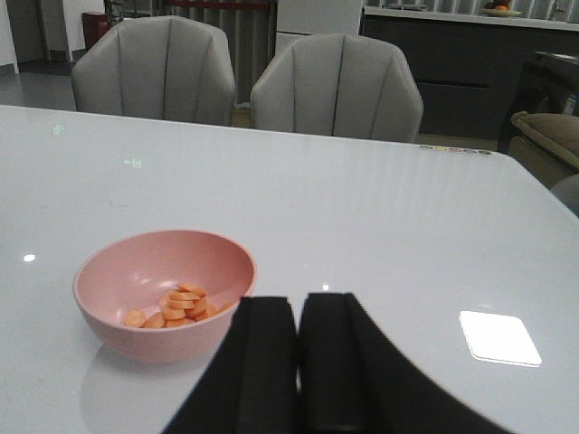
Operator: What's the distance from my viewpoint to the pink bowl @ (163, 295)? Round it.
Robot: 40 cm
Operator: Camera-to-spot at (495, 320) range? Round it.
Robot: 42 cm
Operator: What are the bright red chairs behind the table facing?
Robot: The chairs are grey, not red, and they face the table.
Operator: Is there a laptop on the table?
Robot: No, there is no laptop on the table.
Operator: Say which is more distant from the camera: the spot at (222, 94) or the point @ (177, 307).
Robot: The spot at (222, 94)
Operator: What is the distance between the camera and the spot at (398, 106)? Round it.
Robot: 121 cm
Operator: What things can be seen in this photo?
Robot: A white table, a pink bowl holding orange slices, a white square patch on the tabletop, grey chairs, a dark counter in the background and black gripper fingers are in view.
